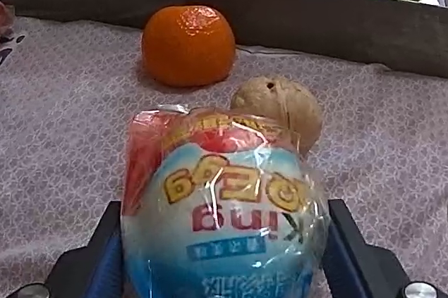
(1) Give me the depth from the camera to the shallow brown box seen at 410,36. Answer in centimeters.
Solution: About 18.2 cm from the camera.
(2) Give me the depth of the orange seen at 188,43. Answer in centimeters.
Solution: About 17.4 cm from the camera.
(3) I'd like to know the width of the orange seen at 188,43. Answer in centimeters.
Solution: My estimate is 4.0 cm.
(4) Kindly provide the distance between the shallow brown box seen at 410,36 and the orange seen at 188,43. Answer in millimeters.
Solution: The distance is about 99 mm.
